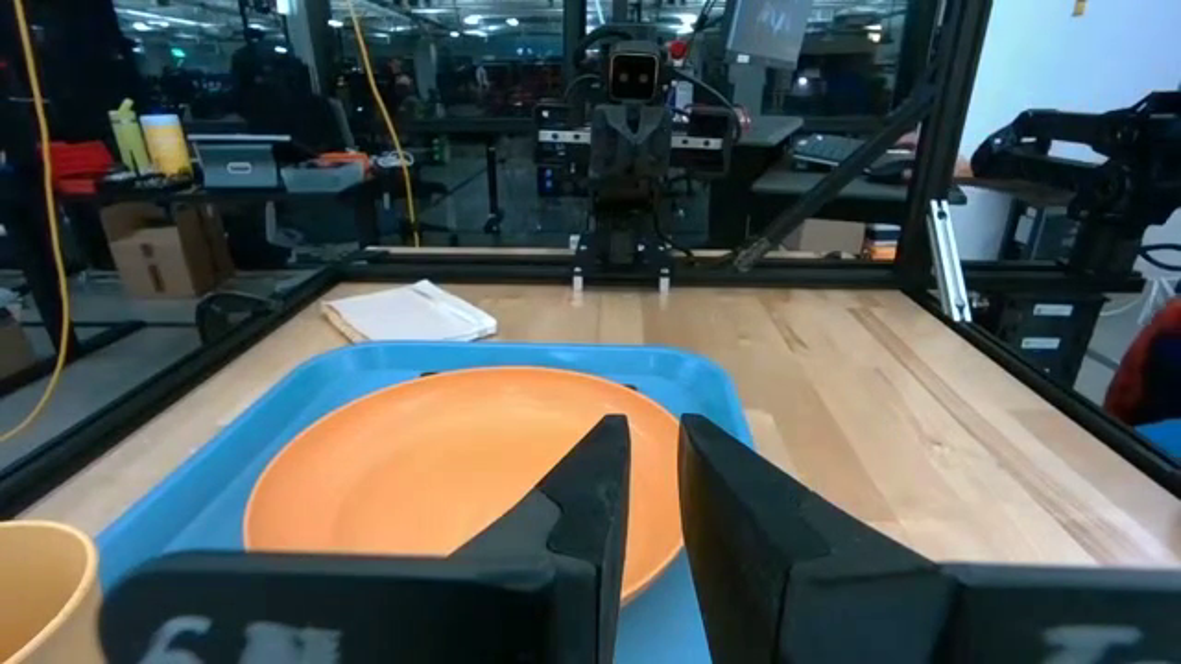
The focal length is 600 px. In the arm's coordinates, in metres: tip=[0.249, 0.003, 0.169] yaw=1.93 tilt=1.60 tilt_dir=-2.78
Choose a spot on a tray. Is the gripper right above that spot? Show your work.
Tray: at (187, 517)
Going straight down, the gripper lands: below the image
Gap right in the image ~ -0.247 m
Gap up in the image ~ 0.198 m
Image right, in the arm's axes = (cos(yaw), sin(yaw)) = (cos(1.93), sin(1.93)) = (-0.352, 0.936)
Image up, in the arm's axes = (-sin(yaw), cos(yaw)) = (-0.936, -0.352)
Move = gap right * image right + gap up * image up = -0.247 * (-0.352, 0.936) + 0.198 * (-0.936, -0.352) = (-0.098, -0.301) m
Target = tip + move = (0.249, 0.003) + (-0.098, -0.301) = (0.151, -0.298) m
Distance to move = sqrt((-0.098)**2 + (-0.301)**2) = 0.317 m
Lined up (within 0.02 m)? 0.317 >= 0.02, so no
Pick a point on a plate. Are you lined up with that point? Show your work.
Plate: at (412, 467)
Going straight down, the gripper lands: below the image
Gap right in the image ~ -0.129 m
Gap up in the image ~ 0.250 m
Image right, in the arm's axes = (cos(yaw), sin(yaw)) = (cos(1.93), sin(1.93)) = (-0.352, 0.936)
Image up, in the arm's axes = (-sin(yaw), cos(yaw)) = (-0.936, -0.352)
Move = gap right * image right + gap up * image up = -0.129 * (-0.352, 0.936) + 0.250 * (-0.936, -0.352) = (-0.189, -0.209) m
Target = tip + move = (0.249, 0.003) + (-0.189, -0.209) = (0.060, -0.206) m
Distance to move = sqrt((-0.189)**2 + (-0.209)**2) = 0.282 m
Lined up (within 0.02 m)? 0.282 >= 0.02, so no
